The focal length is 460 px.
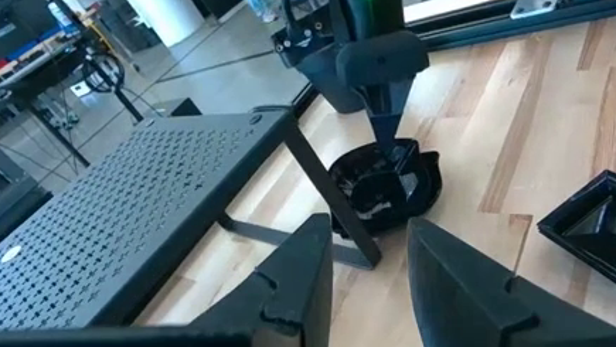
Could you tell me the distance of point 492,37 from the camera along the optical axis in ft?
1.789

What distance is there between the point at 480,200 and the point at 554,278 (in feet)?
0.307

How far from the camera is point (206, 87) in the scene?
4.043m

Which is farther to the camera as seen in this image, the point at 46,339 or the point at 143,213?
the point at 143,213

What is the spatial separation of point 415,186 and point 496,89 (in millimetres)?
165

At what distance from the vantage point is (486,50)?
0.536 meters

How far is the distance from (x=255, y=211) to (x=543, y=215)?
30.9 cm

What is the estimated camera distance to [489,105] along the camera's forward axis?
0.452 meters

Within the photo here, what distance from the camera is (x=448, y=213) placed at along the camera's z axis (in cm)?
37.3

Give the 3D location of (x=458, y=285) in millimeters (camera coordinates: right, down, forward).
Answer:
(24, 18, 73)

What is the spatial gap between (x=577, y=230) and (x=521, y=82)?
0.216 m

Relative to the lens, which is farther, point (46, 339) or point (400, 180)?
point (400, 180)

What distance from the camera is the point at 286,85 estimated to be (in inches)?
123.04

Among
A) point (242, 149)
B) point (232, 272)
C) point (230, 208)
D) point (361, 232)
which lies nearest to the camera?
point (242, 149)

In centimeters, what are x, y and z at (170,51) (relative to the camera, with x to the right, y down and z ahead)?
(-157.1, -140.0, 528.5)

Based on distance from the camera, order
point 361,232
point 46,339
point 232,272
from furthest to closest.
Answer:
1. point 232,272
2. point 361,232
3. point 46,339

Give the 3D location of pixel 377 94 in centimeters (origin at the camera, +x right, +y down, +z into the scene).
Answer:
(5.7, -6.5, 37.1)

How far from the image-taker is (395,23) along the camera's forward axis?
0.352 meters

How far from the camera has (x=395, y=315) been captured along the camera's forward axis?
0.327m

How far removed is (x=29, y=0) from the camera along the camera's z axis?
9.190ft

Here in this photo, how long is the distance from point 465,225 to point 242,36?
4677mm

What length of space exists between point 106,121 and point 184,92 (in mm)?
734

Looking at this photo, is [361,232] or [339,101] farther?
[339,101]
